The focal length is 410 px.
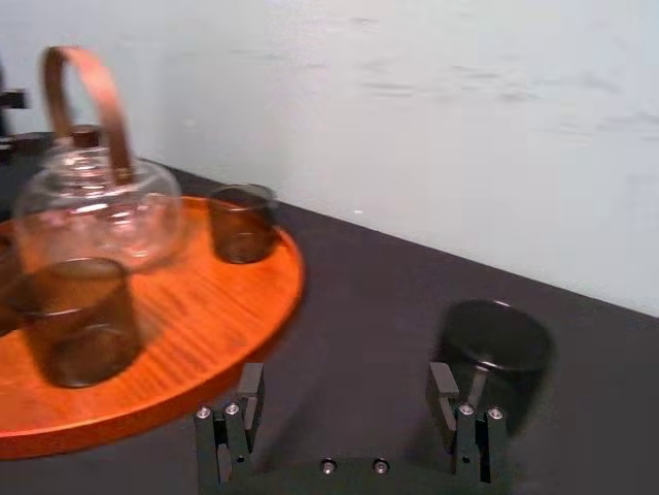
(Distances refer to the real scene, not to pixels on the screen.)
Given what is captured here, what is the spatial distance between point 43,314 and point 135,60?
1.796ft

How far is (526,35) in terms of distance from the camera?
0.35 meters

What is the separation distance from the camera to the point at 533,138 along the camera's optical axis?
0.38 metres

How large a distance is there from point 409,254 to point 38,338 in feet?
1.11

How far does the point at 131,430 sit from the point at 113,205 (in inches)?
7.77

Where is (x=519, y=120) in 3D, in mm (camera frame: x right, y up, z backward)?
(176, 125, -377)

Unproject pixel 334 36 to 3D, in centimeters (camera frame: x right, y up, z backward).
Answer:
(0.3, 23.9, -44.3)

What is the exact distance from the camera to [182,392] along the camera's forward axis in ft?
0.79

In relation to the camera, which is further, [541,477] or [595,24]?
[595,24]

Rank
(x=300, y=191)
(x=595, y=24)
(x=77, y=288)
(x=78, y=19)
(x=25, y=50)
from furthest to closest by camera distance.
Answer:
(x=25, y=50) > (x=78, y=19) > (x=300, y=191) > (x=595, y=24) > (x=77, y=288)

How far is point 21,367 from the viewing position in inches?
10.81

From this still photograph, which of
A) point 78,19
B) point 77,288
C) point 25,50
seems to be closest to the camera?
point 77,288

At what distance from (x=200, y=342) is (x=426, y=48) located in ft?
1.13

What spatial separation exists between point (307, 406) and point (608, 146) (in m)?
0.33

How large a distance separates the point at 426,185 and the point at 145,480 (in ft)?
1.22

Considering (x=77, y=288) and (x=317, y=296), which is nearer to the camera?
(x=77, y=288)

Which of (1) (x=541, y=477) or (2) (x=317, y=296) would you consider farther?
(2) (x=317, y=296)

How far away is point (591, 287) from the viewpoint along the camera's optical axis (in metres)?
0.40

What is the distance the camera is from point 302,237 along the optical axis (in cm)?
47.5

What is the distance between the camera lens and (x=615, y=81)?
0.33 m

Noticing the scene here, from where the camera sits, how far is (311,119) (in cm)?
50.0

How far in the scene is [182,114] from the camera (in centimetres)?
62.5

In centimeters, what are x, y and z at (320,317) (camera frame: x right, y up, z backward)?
(-0.9, -5.4, -34.5)
